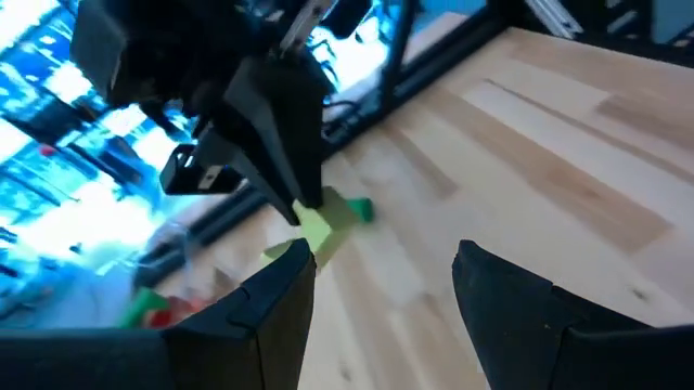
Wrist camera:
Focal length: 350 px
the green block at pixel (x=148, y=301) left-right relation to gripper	left
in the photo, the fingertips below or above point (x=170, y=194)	below
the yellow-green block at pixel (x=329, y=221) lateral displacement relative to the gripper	2.2 cm to the left
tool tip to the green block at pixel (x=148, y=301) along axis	23.5 cm
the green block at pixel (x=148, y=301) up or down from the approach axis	down
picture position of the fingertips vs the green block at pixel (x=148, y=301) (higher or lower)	higher
